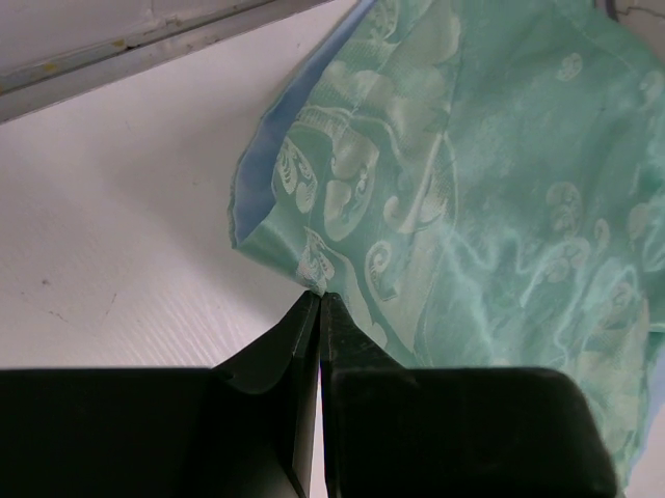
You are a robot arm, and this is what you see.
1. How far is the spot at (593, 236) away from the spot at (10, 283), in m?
0.39 m
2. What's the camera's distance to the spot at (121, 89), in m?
0.20 m
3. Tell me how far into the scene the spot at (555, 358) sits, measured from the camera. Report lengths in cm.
33 cm
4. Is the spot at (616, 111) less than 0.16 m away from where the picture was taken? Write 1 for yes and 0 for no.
0
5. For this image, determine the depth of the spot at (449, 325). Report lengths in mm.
278 mm
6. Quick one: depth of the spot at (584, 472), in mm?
29 mm
